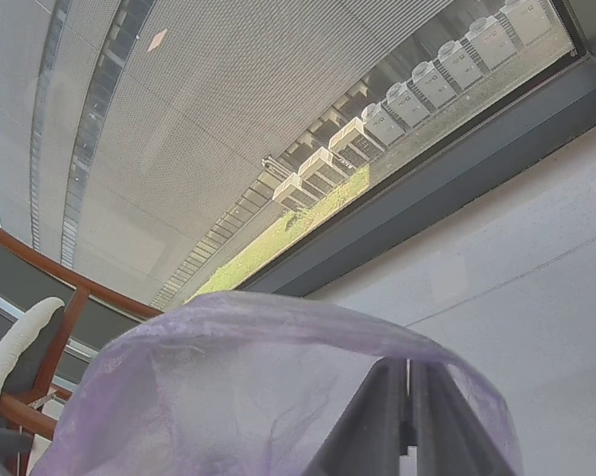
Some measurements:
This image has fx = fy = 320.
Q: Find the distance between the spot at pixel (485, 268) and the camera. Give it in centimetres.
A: 32.5
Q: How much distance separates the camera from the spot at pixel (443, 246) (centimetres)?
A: 39.9
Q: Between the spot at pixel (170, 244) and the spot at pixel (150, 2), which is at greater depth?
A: spot at pixel (170, 244)
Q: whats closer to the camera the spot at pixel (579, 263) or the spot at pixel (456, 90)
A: spot at pixel (579, 263)
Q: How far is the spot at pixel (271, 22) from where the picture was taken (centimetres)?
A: 36.7
